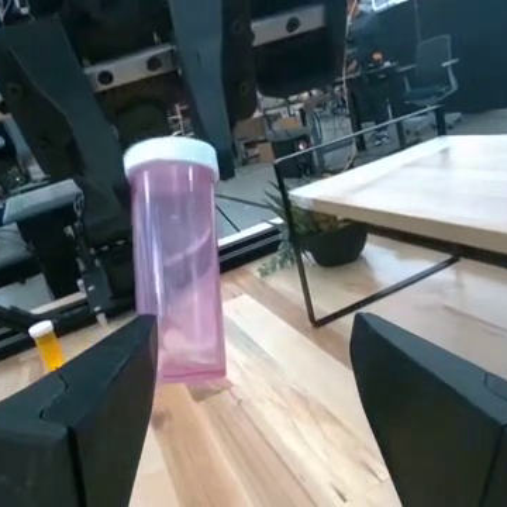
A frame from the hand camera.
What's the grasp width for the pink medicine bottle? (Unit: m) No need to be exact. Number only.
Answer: 0.02
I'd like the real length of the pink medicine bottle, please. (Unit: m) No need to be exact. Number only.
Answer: 0.06
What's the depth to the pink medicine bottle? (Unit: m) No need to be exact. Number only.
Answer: 0.12
